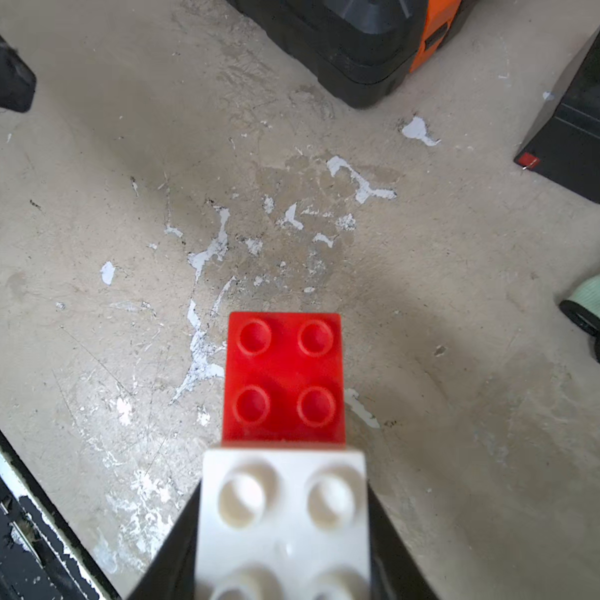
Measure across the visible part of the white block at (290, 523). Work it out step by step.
True span ≈ 3.2 cm
Edges: (198, 523), (367, 523)
Span in pixels = 367 - 198 = 169 px
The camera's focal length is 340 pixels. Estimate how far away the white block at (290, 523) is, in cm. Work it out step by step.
Distance = focal length × true span / span in pixels = 340 × 3.2 / 169 = 6.4 cm
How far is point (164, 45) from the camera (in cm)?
31.9
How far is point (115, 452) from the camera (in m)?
0.23
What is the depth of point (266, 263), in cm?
26.1
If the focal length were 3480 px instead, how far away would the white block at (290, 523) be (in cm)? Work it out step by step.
Distance = focal length × true span / span in pixels = 3480 × 3.2 / 169 = 65.9 cm
